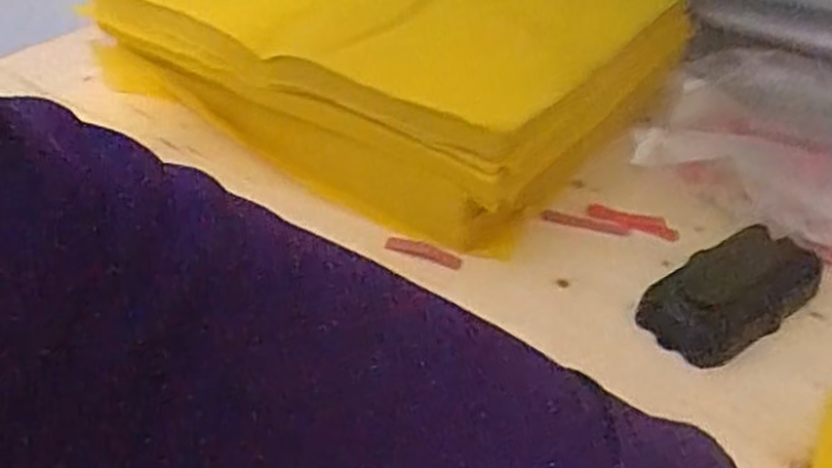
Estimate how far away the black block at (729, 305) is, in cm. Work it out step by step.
Endpoints: (663, 349), (803, 247)
Actual size ≈ 9.4 cm
Size in the image = √((803 - 663)² + (349 - 247)²) = 173 px
Focal length ≈ 780 px
Depth = focal length · actual size / size in the image = 780 · 9.4 / 173 = 42.4 cm
